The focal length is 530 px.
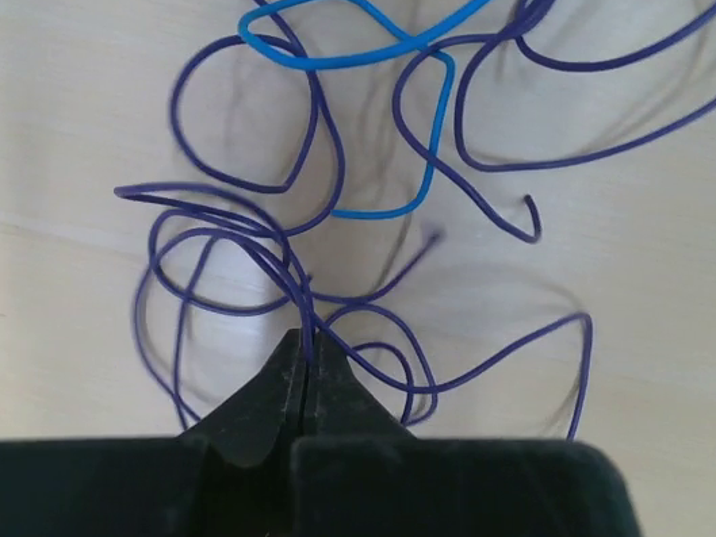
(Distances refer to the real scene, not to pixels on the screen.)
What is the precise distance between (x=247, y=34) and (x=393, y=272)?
72 mm

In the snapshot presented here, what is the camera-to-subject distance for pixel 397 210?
144mm

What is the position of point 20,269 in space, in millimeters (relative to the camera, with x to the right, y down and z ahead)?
(-100, 0, 151)

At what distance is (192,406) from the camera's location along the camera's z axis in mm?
168

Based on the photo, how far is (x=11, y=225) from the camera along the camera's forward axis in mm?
146

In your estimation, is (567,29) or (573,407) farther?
(573,407)

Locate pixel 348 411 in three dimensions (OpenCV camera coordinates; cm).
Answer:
(-0.2, 2.4, 8.7)

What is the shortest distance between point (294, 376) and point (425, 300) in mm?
60

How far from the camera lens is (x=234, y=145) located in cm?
13.8

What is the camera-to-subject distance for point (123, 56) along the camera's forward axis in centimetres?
13.0

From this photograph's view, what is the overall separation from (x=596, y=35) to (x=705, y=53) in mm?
27

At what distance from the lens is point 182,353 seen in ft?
0.527

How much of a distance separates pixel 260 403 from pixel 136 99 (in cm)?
8.9

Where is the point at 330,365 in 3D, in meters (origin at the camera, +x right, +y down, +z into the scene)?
(-0.006, 0.021, 0.112)

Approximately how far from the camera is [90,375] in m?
0.164

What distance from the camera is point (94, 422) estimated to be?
0.170 m

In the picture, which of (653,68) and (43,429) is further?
(43,429)

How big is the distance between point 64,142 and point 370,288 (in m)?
0.092

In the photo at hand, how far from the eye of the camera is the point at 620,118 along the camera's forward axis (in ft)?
0.446

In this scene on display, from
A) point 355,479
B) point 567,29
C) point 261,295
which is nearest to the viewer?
point 355,479

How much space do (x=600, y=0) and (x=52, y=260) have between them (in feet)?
0.522

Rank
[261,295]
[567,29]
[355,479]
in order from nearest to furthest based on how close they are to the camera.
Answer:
[355,479] < [567,29] < [261,295]
